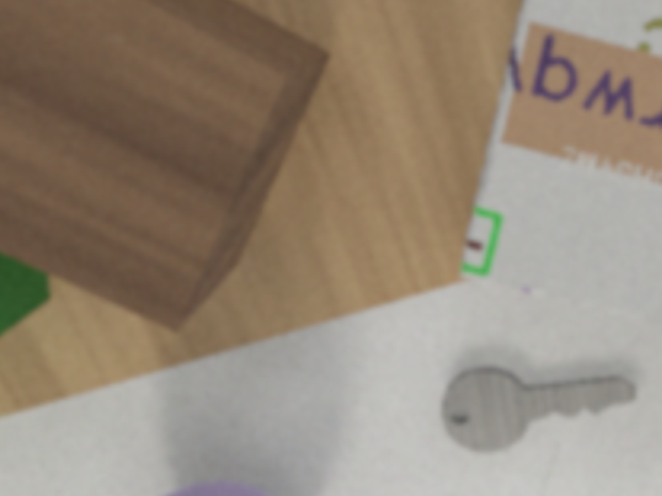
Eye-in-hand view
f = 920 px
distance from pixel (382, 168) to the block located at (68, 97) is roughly 2 inches
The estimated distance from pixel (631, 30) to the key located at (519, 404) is 3 inches.
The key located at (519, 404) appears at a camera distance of 7 inches.
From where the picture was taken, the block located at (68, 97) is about 6 inches away.
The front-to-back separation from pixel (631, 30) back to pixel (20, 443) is 3 inches.
